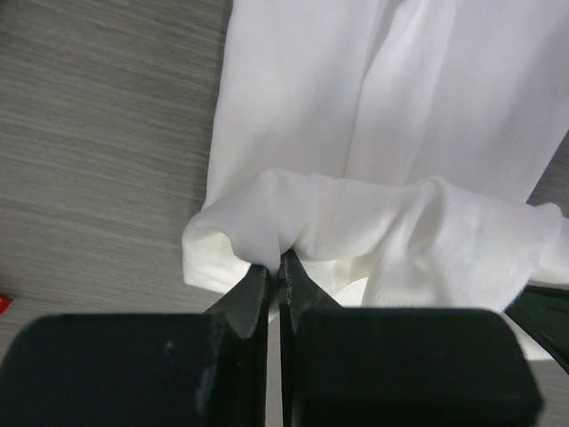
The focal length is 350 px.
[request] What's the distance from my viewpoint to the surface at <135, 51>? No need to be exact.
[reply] around 17 centimetres
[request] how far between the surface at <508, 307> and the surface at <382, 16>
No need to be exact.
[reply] around 15 centimetres
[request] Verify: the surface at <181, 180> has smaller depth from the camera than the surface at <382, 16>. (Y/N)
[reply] N
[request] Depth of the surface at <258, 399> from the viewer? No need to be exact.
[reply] around 7 centimetres
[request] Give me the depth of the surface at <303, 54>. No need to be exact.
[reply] around 18 centimetres
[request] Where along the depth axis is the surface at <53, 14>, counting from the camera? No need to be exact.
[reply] around 16 centimetres
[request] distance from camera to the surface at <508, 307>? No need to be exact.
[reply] around 15 centimetres
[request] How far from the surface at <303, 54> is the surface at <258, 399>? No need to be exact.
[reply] around 16 centimetres
